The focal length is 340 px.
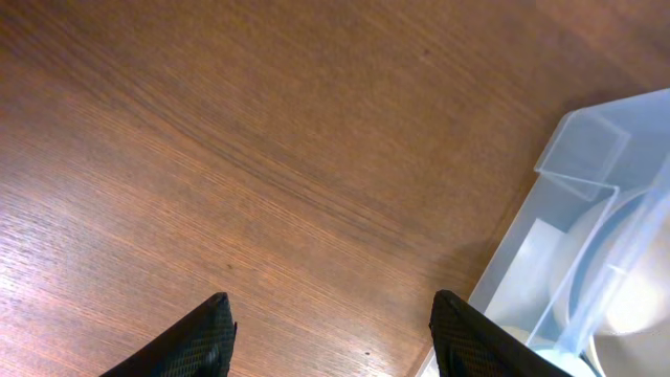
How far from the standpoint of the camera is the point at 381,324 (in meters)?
0.340

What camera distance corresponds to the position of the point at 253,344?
12.86 inches

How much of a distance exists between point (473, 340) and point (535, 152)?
321 millimetres

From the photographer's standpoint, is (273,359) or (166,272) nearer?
(166,272)

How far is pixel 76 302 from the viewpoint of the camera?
301mm

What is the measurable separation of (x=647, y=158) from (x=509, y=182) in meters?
0.128

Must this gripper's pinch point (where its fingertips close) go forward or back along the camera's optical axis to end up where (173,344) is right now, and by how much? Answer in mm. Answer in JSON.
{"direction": "back", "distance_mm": 30}

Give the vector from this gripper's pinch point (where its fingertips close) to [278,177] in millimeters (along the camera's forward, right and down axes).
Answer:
(212, -50, -45)

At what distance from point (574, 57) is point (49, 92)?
47.0 cm

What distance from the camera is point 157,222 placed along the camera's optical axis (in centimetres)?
30.0

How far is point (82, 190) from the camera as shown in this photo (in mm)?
289

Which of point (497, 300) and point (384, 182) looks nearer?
point (384, 182)

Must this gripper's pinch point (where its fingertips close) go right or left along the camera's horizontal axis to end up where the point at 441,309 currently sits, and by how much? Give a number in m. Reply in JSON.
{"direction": "right", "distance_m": 0.029}

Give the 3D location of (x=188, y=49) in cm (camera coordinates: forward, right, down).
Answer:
(28.4, -12.3, -11.8)

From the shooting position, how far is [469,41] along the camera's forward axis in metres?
0.310

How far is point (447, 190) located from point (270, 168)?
0.169 m

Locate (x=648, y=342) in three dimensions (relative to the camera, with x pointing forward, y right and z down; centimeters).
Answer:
(33.8, 31.4, 15.3)

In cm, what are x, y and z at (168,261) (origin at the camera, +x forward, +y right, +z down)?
(30.6, -15.2, 6.5)

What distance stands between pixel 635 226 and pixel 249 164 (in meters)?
0.280

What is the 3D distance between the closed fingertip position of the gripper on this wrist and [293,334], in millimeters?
261

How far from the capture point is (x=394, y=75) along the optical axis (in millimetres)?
307

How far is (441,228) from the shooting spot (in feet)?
1.092

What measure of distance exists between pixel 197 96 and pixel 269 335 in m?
0.230

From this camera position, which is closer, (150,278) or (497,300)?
(150,278)

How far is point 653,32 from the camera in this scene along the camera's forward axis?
1.083 feet
